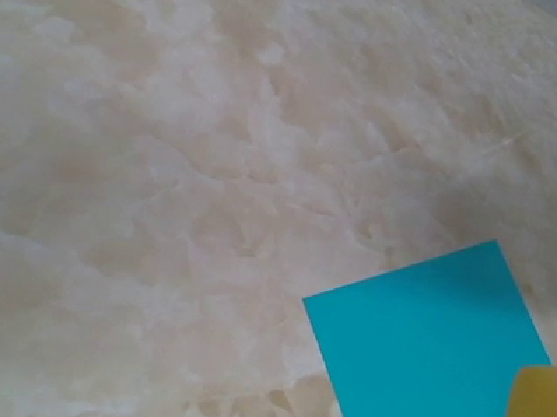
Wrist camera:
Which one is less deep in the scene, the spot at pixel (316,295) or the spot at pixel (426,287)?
spot at pixel (316,295)
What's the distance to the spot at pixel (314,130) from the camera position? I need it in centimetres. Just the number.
33.9
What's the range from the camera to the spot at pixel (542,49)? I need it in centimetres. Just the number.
59.1
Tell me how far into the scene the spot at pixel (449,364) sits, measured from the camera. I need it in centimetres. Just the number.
33.3
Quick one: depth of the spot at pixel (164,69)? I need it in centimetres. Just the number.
28.8
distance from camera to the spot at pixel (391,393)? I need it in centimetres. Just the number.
29.8
